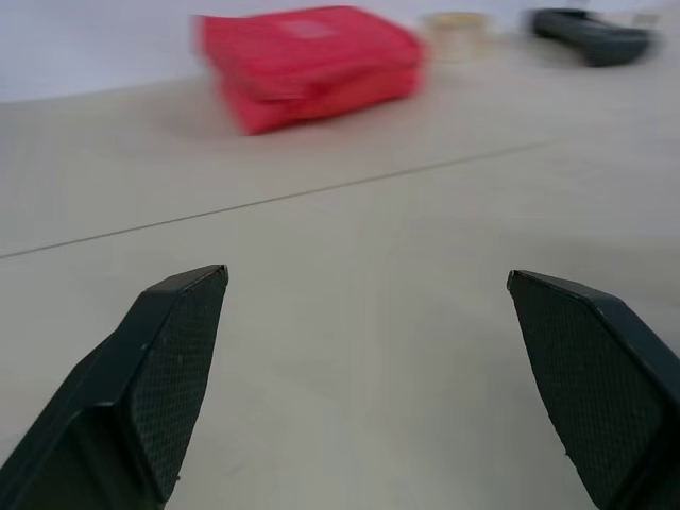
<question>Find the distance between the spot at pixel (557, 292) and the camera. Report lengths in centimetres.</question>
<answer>Roughly 8.2 centimetres.</answer>
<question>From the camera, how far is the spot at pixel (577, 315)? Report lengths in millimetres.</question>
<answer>Depth: 75 millimetres.</answer>
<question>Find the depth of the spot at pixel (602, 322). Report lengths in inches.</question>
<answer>Close to 2.7 inches.</answer>
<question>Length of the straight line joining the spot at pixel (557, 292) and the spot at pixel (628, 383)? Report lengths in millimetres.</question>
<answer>The distance is about 23 millimetres.</answer>
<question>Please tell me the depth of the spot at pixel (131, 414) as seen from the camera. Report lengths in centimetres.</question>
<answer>The depth is 5.7 centimetres.</answer>
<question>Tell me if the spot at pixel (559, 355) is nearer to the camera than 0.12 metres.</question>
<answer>yes</answer>
